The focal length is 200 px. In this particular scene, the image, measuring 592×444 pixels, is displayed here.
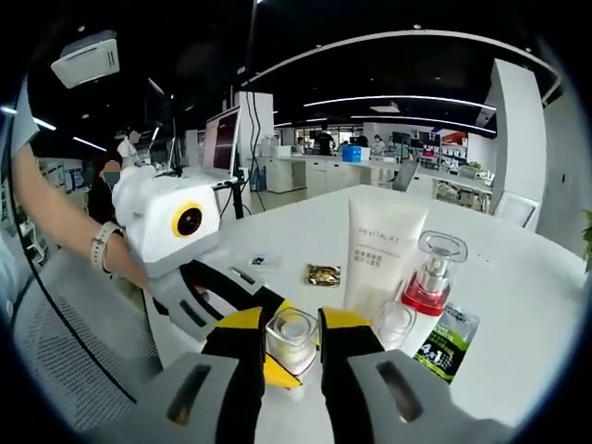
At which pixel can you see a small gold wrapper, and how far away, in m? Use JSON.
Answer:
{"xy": [324, 275], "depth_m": 0.343}

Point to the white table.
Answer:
(517, 278)

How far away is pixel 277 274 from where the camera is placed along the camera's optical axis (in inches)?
13.93

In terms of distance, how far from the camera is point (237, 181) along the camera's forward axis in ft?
2.014

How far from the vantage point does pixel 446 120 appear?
3.591 metres

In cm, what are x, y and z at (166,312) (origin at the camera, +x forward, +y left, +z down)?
(11.4, 9.6, 6.9)

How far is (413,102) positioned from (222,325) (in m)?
5.650

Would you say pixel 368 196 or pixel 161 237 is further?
pixel 368 196

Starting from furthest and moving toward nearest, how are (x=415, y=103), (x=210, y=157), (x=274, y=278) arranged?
(x=415, y=103), (x=210, y=157), (x=274, y=278)

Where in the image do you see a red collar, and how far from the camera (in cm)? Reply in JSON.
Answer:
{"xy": [425, 299], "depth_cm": 10.6}

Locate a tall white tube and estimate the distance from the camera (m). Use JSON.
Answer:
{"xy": [380, 254], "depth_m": 0.132}

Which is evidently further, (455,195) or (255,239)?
(455,195)

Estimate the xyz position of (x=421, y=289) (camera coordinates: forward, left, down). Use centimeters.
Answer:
(11.0, -9.0, 4.7)

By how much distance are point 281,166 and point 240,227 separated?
325.0cm

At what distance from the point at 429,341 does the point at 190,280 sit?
0.287 m

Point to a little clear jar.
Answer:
(396, 323)

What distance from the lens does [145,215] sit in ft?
0.327

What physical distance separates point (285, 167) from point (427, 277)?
3.756 metres

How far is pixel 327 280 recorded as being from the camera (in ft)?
1.079

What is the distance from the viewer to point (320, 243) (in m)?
0.461

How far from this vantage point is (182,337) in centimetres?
20.4

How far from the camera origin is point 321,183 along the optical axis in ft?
10.060
